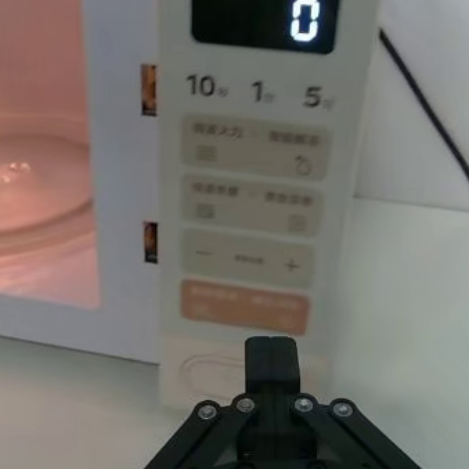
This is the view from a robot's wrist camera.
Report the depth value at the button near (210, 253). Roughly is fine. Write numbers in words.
Ten inches.
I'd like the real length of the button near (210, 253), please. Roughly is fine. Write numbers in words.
Two inches.
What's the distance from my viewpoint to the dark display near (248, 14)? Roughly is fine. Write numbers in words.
Eight inches.
